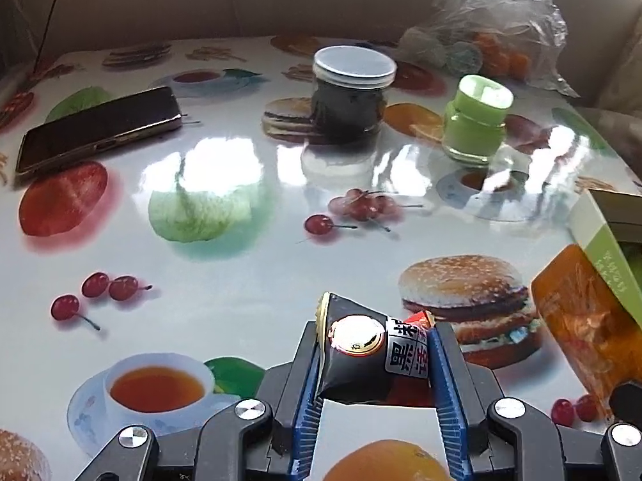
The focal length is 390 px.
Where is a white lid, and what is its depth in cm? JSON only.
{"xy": [354, 62], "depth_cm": 30.7}
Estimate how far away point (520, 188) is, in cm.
32.8
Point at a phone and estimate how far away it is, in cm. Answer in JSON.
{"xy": [100, 129], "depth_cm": 27.1}
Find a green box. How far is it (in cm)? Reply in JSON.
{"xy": [614, 253], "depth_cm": 24.1}
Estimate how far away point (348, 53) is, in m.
0.318
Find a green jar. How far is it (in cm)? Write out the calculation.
Pixel: (475, 119)
Edges: (445, 113), (504, 127)
Size in pixels = √((504 - 445)² + (127 - 113)²) = 61 px
True size ≈ 5.1 cm
Distance = focal length · true size / size in pixels = 390 · 5.1 / 61 = 32.6 cm
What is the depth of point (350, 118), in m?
0.323
